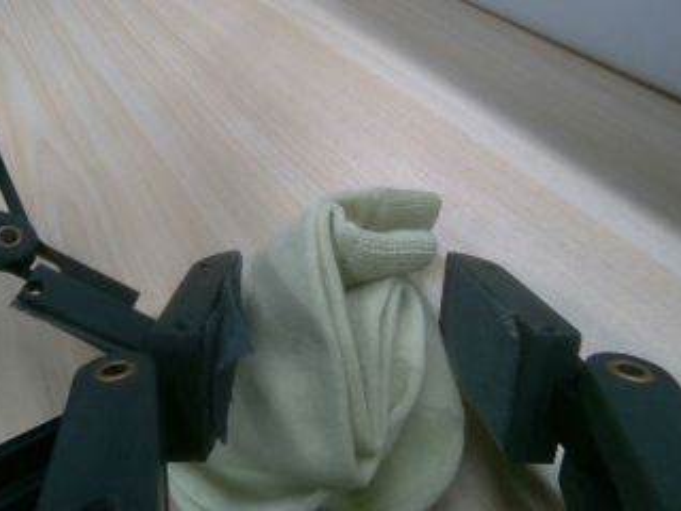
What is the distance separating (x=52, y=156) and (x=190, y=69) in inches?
3.01

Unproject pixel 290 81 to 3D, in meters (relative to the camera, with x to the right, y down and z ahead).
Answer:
(-0.020, -0.069, 0.183)

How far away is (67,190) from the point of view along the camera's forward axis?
7.45 inches

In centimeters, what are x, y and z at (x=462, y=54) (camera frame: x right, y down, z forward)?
(4.2, -7.0, 16.5)

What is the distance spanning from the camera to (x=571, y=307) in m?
0.117

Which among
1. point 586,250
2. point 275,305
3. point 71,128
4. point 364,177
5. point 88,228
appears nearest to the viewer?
point 275,305

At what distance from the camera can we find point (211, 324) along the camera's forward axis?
0.227 ft

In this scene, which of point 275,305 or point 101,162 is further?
point 101,162

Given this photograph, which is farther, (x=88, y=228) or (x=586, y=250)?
(x=88, y=228)

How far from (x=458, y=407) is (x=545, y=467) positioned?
0.022 meters

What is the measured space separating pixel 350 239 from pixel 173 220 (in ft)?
0.325

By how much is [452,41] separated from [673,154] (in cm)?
8.0

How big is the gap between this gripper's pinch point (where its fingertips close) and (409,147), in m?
0.061

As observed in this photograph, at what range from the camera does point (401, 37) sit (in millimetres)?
178

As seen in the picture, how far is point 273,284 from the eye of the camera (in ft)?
0.291

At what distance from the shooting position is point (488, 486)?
102 mm

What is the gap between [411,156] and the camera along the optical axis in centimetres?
15.0

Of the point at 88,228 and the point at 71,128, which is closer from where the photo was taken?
the point at 88,228

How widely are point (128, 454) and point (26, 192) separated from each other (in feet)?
0.645

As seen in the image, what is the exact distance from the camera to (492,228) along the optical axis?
0.132m

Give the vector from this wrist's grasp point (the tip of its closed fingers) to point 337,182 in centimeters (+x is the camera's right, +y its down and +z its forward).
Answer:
(0.0, -3.1, 4.0)

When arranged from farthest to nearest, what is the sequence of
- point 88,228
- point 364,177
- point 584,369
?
point 88,228 → point 364,177 → point 584,369

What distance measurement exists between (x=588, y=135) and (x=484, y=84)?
37 mm

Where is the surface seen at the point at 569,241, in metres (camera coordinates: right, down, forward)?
(0.059, -0.004, 0.125)

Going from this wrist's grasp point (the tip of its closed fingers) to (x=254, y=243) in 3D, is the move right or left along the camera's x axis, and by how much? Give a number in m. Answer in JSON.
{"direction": "left", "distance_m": 0.027}

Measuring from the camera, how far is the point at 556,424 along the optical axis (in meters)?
0.068

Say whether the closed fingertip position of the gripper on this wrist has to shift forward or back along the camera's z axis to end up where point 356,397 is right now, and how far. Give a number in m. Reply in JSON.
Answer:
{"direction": "back", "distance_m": 0.029}
